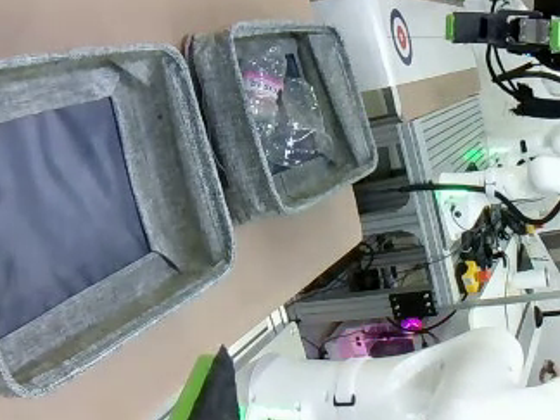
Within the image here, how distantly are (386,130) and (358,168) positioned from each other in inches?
31.14

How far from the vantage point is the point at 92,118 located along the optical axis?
56.2cm

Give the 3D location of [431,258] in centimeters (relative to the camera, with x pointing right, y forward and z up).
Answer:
(45.8, 187.1, -14.8)

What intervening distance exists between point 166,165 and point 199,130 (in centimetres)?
4.9

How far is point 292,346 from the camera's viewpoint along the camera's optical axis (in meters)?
1.04

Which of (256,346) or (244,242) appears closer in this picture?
(244,242)

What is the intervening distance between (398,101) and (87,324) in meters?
1.18

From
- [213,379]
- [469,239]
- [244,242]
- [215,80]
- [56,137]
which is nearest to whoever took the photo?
[213,379]

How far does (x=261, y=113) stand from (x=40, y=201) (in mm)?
307

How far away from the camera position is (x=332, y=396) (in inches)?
33.92

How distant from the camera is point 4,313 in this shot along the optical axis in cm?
45.8

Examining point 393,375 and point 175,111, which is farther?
point 393,375

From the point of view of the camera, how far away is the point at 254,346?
0.97 metres

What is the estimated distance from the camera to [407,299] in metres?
1.99

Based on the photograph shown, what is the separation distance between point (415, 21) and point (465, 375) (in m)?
1.24

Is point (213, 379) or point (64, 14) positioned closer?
point (213, 379)

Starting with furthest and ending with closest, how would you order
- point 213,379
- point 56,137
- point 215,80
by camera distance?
1. point 215,80
2. point 56,137
3. point 213,379

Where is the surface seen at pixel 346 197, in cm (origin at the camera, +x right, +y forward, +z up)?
(10.6, 100.6, 2.0)

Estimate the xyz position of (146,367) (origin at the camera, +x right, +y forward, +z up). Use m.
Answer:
(-0.132, 0.588, -0.150)

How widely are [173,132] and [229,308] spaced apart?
0.22 meters

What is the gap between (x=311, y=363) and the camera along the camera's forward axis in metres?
0.93

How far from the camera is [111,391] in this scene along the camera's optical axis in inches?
21.43

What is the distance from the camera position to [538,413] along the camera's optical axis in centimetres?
69.9
